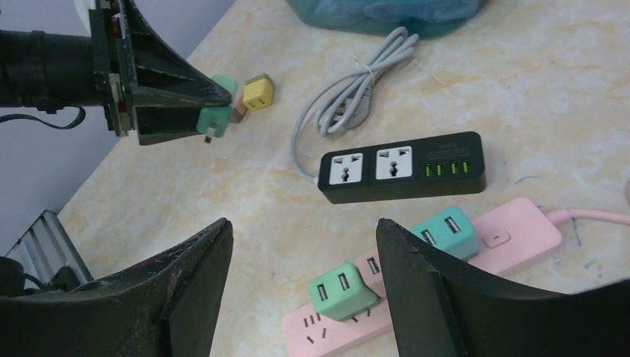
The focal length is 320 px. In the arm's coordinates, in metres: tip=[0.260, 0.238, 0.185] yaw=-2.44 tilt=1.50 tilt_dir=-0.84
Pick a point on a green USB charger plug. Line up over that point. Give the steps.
Green USB charger plug: at (342, 297)
Where the gripper would land: (369, 286)
Offset right in the picture ≈ -0.020 m
Offset up in the picture ≈ -0.005 m
Picture right, in the arm's axes = (cos(yaw), sin(yaw)) = (cos(-2.44), sin(-2.44)) = (-0.764, -0.645)
Picture up, in the arm's axes = (-sin(yaw), cos(yaw)) = (0.645, -0.764)
Move = offset right * picture right + offset up * picture up = -0.020 * (-0.764, -0.645) + (-0.005) * (0.645, -0.764) = (0.012, 0.017) m
Goal = tip + move = (0.260, 0.238) + (0.012, 0.017) = (0.272, 0.255) m
Distance to move = sqrt(0.012^2 + 0.017^2) = 0.021 m
Lined up already (within 0.02 m)? 0.021 >= 0.02, so no
